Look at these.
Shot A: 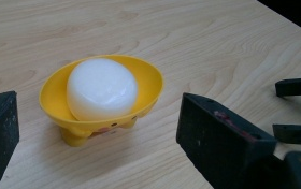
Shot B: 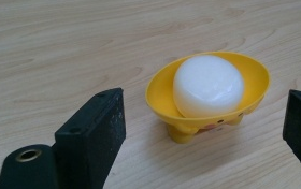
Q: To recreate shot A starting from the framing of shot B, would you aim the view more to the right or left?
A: right
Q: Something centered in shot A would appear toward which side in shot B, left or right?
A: right
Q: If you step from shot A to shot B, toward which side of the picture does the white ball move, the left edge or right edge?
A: right edge
